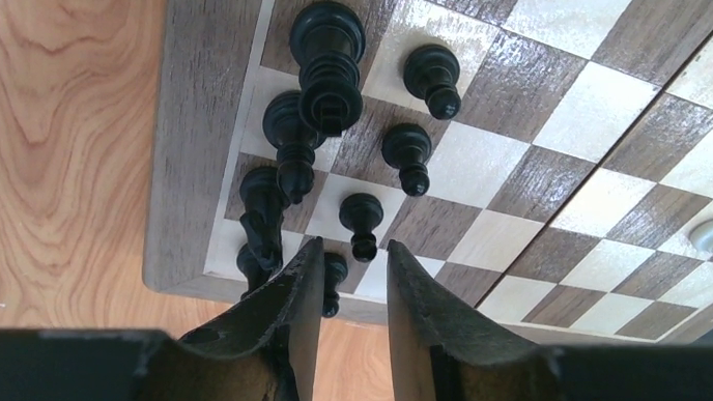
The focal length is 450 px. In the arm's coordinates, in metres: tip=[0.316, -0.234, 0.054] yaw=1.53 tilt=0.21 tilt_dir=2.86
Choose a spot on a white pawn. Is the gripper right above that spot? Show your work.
White pawn: pixel (712, 236)
Going straight down, the gripper lands at: (355, 246)
Gap right in the image ≈ 0.145 m
Gap up in the image ≈ -0.015 m (measured parallel to the ground, though from here the point appears above the landing spot)
Image right, in the arm's axes = (cos(yaw), sin(yaw)) = (cos(1.53), sin(1.53)) = (0.041, 0.999)
Image up, in the arm's axes = (-sin(yaw), cos(yaw)) = (-0.999, 0.041)
Move = gap right · image right + gap up · image up = 0.145 · (0.041, 0.999) + (-0.015) · (-0.999, 0.041) = (0.021, 0.144) m
Goal = tip + move = (0.316, -0.234) + (0.021, 0.144) = (0.337, -0.090) m
Length of the move = √(0.021² + 0.144²) = 0.146 m
Lined up (within 0.02 m)? 0.146 ≥ 0.02, so no
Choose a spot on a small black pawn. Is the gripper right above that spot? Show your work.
Small black pawn: pixel (432, 68)
Going straight down, the gripper lands at: (355, 246)
Gap right in the image ≈ 0.021 m
Gap up in the image ≈ 0.060 m
Image right, in the arm's axes = (cos(yaw), sin(yaw)) = (cos(1.53), sin(1.53)) = (0.041, 0.999)
Image up, in the arm's axes = (-sin(yaw), cos(yaw)) = (-0.999, 0.041)
Move = gap right · image right + gap up · image up = 0.021 · (0.041, 0.999) + 0.060 · (-0.999, 0.041) = (-0.059, 0.023) m
Goal = tip + move = (0.316, -0.234) + (-0.059, 0.023) = (0.257, -0.211) m
Length of the move = √((-0.059)² + 0.023²) = 0.063 m
Lined up (within 0.02 m)? 0.063 ≥ 0.02, so no
